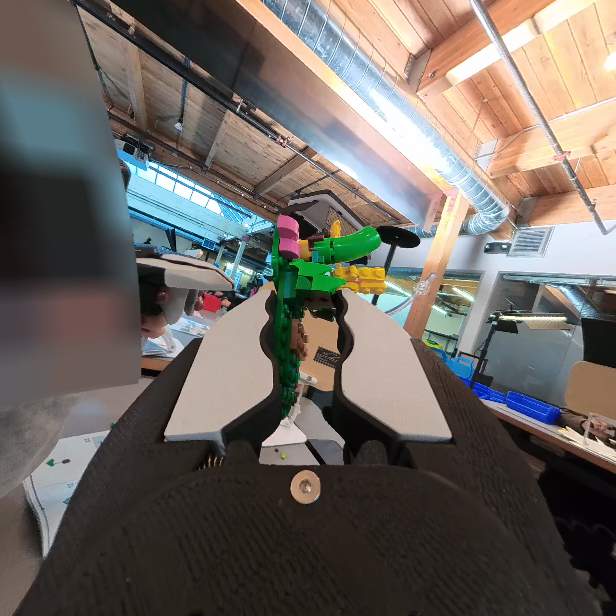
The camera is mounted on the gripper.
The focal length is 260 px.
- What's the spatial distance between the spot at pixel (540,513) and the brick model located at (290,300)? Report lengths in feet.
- 0.4 ft
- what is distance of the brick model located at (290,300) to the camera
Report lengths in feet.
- 0.4 ft
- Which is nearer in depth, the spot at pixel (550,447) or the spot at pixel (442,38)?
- the spot at pixel (550,447)
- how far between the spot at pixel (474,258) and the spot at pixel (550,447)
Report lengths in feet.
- 10.8 ft
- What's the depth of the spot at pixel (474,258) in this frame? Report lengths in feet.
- 13.0 ft
